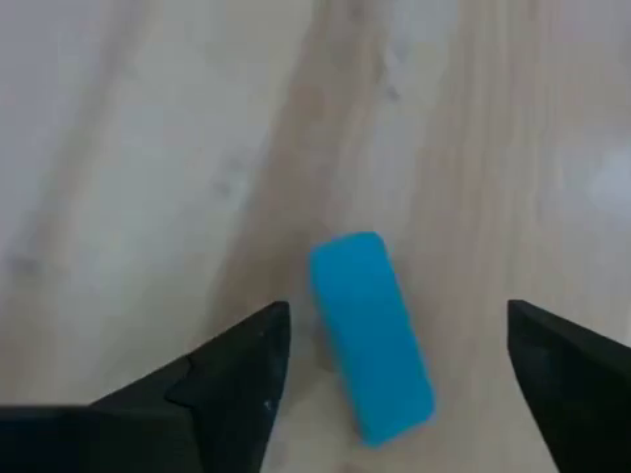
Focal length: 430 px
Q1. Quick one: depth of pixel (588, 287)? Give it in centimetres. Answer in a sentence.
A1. The distance from the camera to pixel (588, 287) is 14.3 centimetres.

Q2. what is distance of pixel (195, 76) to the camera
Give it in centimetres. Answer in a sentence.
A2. Pixel (195, 76) appears at a camera distance of 12.5 centimetres.

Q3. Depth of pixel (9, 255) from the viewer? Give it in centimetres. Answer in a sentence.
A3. The depth of pixel (9, 255) is 11.2 centimetres.

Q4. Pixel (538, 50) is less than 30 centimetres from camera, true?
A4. Yes

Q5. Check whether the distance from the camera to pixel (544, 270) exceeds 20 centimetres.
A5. No

